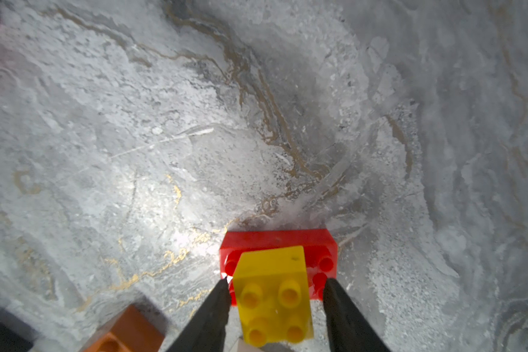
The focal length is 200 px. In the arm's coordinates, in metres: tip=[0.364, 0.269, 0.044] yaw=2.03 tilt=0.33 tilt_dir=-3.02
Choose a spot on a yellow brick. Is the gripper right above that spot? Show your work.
Yellow brick: at (271, 279)
Where the gripper would land: (280, 291)
Offset right in the image ≈ -0.005 m
Offset up in the image ≈ 0.012 m
Image right, in the arm's axes = (cos(yaw), sin(yaw)) = (cos(2.03), sin(2.03)) = (-0.443, 0.896)
Image up, in the arm's axes = (-sin(yaw), cos(yaw)) = (-0.896, -0.443)
Move = offset right · image right + offset up · image up = -0.005 · (-0.443, 0.896) + 0.012 · (-0.896, -0.443) = (-0.009, -0.010) m
Target = tip + move = (0.364, 0.269) + (-0.009, -0.010) = (0.355, 0.259) m
Length of the move = √((-0.009)² + (-0.010)²) = 0.013 m
Lined up (within 0.02 m)? 0.013 < 0.02, so yes
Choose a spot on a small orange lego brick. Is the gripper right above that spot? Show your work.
Small orange lego brick: at (129, 339)
Where the gripper would land: (280, 291)
Offset right in the image ≈ -0.084 m
Offset up in the image ≈ -0.040 m
Image right, in the arm's axes = (cos(yaw), sin(yaw)) = (cos(2.03), sin(2.03)) = (-0.443, 0.896)
Image up, in the arm's axes = (-sin(yaw), cos(yaw)) = (-0.896, -0.443)
Move = offset right · image right + offset up · image up = -0.084 · (-0.443, 0.896) + (-0.040) · (-0.896, -0.443) = (0.073, -0.058) m
Target = tip + move = (0.364, 0.269) + (0.073, -0.058) = (0.437, 0.211) m
Length of the move = √(0.073² + (-0.058)²) = 0.093 m
Lined up (within 0.02 m)? 0.093 ≥ 0.02, so no
